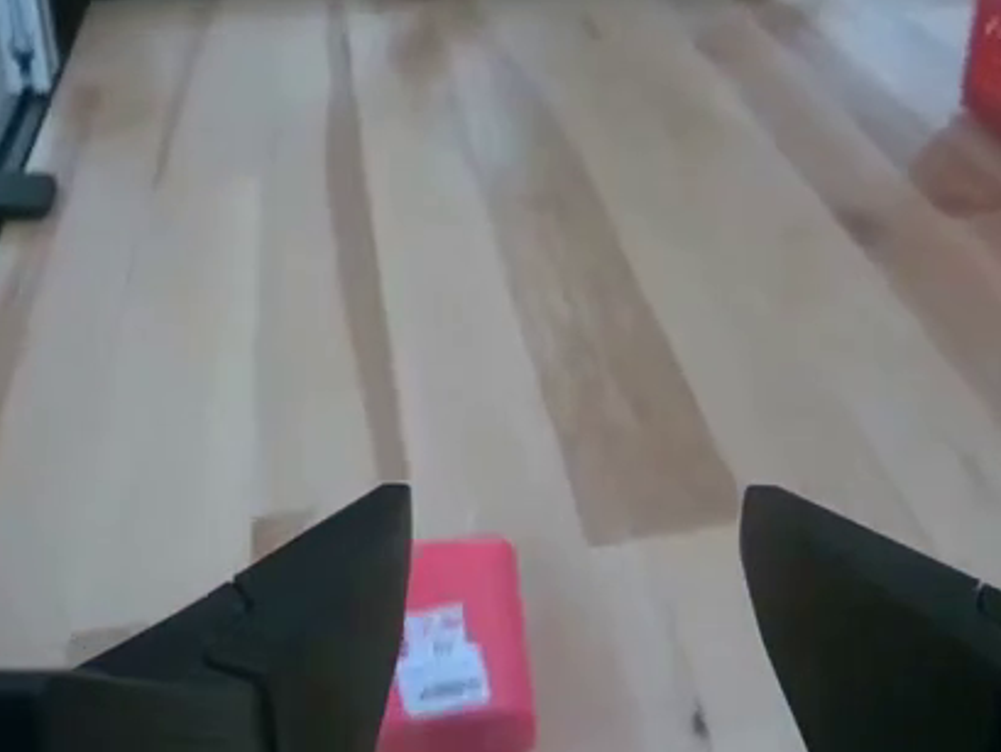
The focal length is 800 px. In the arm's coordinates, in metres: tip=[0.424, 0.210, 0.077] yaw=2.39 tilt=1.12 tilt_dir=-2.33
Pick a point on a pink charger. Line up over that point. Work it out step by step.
Pink charger: pixel (461, 701)
Spot straight below the gripper: (546, 745)
Gap right in the image ≈ -0.019 m
Gap up in the image ≈ -0.004 m
Image right, in the arm's axes = (cos(yaw), sin(yaw)) = (cos(2.39), sin(2.39)) = (-0.731, 0.683)
Image up, in the arm's axes = (-sin(yaw), cos(yaw)) = (-0.683, -0.731)
Move = gap right * image right + gap up * image up = -0.019 * (-0.731, 0.683) + (-0.004) * (-0.683, -0.731) = (0.017, -0.010) m
Goal = tip + move = (0.424, 0.210) + (0.017, -0.010) = (0.441, 0.200) m
Distance to move = sqrt(0.017^2 + (-0.010)^2) = 0.01972 m
Already lined up (within 0.02 m)? 0.01972 < 0.02, so yes
